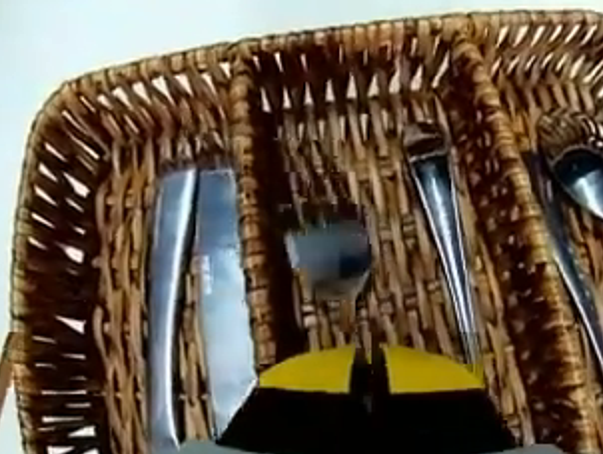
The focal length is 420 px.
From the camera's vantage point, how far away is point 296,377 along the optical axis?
0.10 meters

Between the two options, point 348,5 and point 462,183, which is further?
point 348,5

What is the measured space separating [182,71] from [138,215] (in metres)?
0.07

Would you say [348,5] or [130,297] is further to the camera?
[348,5]

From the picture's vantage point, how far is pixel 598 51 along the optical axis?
5.47 inches

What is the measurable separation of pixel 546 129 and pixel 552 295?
0.09m

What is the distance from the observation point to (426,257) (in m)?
0.15

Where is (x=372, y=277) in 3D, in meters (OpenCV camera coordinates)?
(0.026, 0.019, 0.155)

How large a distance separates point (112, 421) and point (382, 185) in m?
0.15

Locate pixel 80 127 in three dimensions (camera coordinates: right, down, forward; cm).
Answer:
(-9.5, -3.8, 15.8)

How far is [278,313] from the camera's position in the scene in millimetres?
126

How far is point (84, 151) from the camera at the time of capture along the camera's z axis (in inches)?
6.60

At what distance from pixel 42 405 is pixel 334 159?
0.15 meters

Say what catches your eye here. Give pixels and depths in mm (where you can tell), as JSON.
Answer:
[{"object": "fork", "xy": [334, 257]}, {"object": "wicker tray", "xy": [60, 293], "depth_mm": 142}]

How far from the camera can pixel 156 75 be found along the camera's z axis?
143mm

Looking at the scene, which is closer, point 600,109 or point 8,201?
point 600,109

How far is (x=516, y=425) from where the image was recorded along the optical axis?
128 millimetres

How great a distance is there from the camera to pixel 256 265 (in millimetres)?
118
